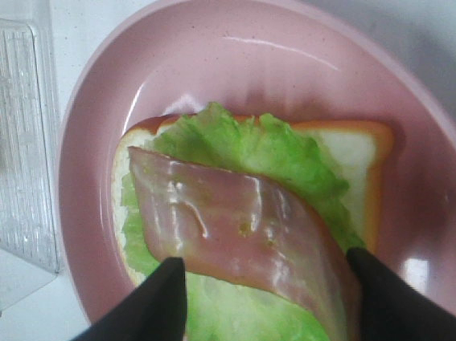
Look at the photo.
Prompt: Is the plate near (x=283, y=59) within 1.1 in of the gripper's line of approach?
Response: no

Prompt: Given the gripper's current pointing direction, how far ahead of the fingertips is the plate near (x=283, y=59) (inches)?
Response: 2.5 in

